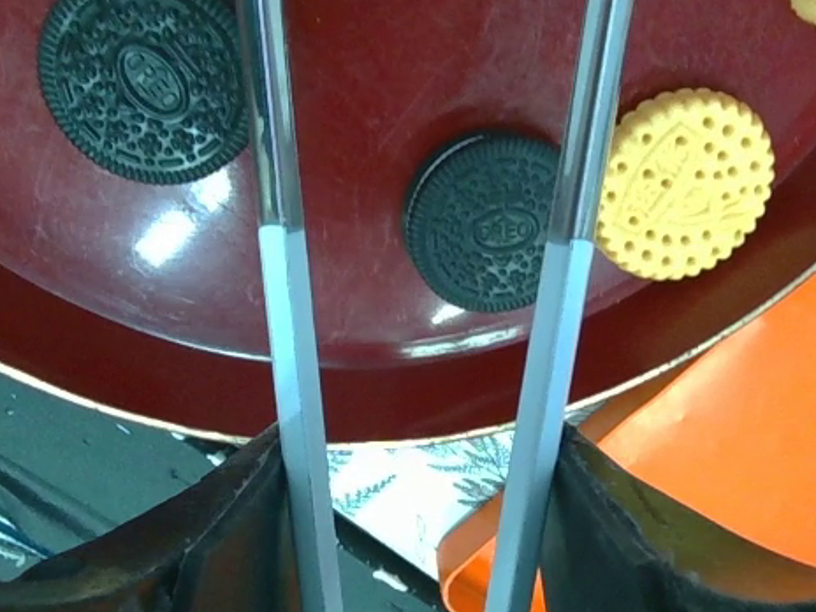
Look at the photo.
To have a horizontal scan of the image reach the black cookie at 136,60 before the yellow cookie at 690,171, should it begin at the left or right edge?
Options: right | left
left
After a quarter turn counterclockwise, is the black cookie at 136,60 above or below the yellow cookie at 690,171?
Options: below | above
below
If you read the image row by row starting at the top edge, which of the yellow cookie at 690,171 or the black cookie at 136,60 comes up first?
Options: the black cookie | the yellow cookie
the black cookie
